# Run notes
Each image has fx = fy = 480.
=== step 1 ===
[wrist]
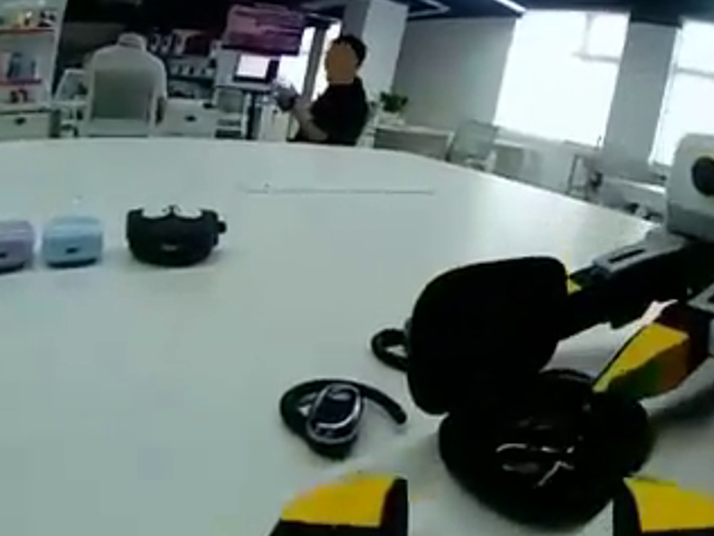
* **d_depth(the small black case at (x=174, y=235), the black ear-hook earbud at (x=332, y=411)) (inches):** 5.4
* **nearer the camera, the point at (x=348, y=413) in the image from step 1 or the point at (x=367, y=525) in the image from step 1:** point at (x=367, y=525) in the image from step 1
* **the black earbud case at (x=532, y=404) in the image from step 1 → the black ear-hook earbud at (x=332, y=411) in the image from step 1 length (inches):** 3.1
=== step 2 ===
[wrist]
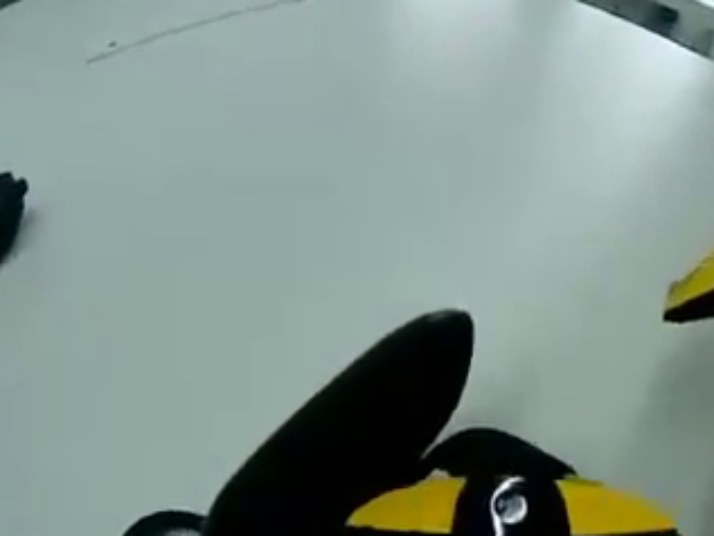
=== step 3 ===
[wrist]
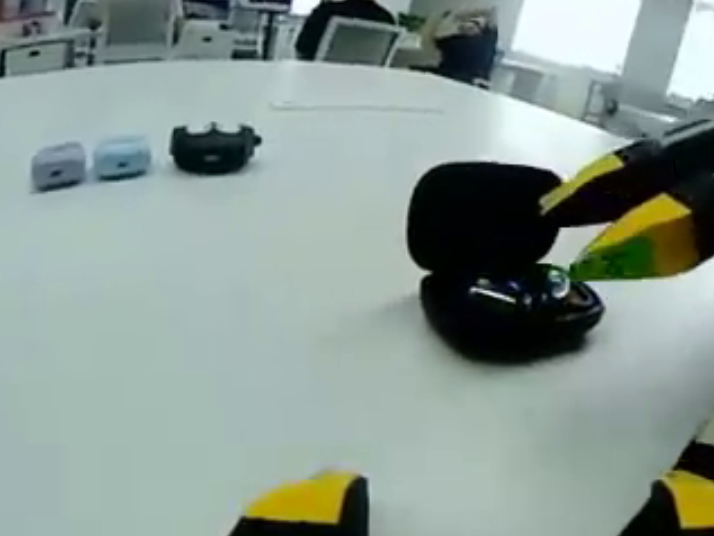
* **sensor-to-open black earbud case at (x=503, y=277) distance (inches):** 8.4
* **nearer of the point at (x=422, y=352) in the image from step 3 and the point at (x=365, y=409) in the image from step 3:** point at (x=365, y=409) in the image from step 3
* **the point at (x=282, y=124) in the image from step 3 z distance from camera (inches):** 20.4
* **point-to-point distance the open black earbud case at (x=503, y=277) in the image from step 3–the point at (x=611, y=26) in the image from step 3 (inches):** 211.9
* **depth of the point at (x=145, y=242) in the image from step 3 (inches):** 10.0
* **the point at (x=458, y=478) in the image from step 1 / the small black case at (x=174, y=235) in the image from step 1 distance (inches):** 9.5
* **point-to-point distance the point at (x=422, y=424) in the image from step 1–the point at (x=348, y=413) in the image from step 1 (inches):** 1.3
